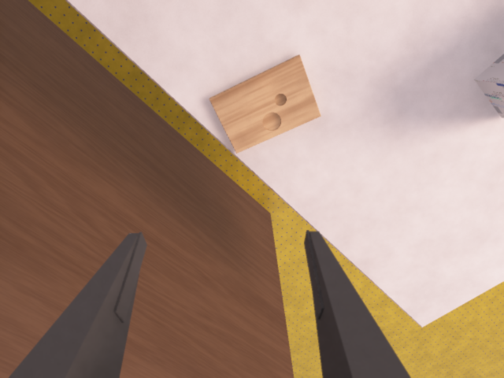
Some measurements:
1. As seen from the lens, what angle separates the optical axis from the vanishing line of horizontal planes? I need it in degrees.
64
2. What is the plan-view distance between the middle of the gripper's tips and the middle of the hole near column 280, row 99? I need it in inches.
2
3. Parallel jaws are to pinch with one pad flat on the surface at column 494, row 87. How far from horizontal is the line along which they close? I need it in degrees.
0
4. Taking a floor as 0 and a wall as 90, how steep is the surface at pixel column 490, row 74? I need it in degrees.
90
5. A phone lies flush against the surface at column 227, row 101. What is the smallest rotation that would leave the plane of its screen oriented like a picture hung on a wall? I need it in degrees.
90
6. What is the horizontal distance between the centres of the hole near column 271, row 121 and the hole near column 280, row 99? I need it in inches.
1
